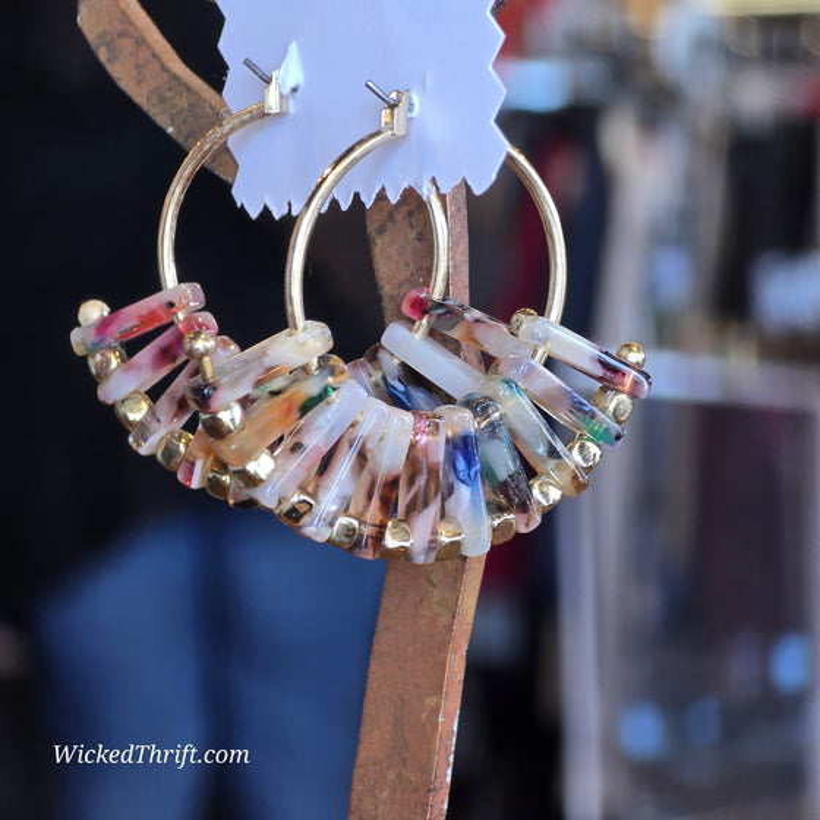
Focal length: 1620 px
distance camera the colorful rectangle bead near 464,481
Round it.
It's roughly 21 cm from the lens.
